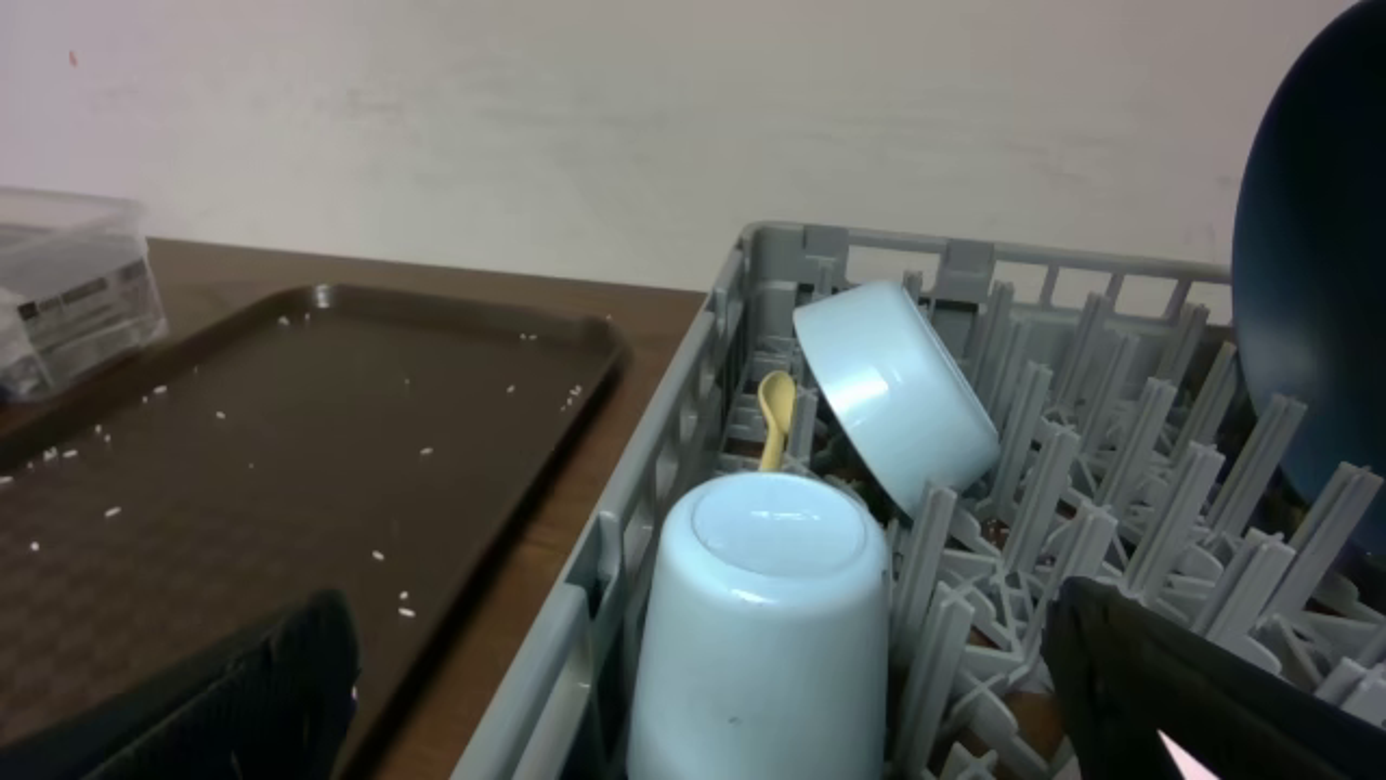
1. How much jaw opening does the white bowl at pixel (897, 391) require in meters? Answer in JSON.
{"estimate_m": 0.054}
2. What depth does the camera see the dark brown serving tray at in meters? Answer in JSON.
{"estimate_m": 0.401}
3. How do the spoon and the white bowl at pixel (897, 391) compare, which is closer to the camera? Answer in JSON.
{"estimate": "white bowl"}
